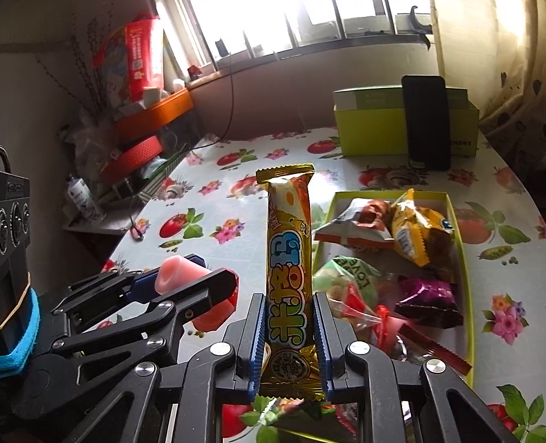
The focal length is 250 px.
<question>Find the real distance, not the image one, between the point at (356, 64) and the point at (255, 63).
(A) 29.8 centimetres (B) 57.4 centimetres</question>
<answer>(A) 29.8 centimetres</answer>
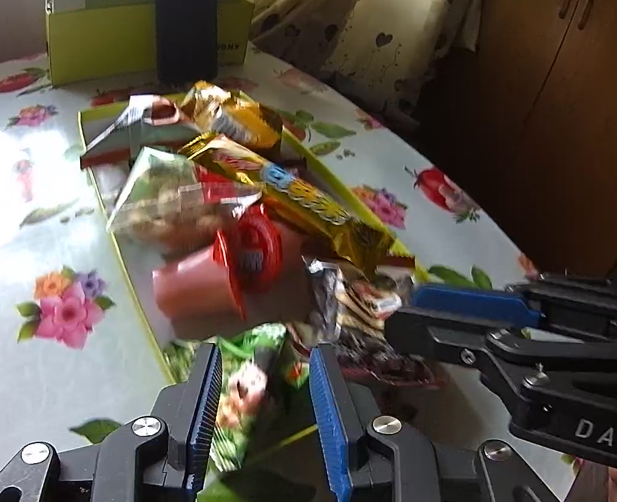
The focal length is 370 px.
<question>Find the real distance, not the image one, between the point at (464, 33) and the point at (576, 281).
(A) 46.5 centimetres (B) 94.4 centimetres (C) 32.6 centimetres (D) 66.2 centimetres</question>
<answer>(B) 94.4 centimetres</answer>
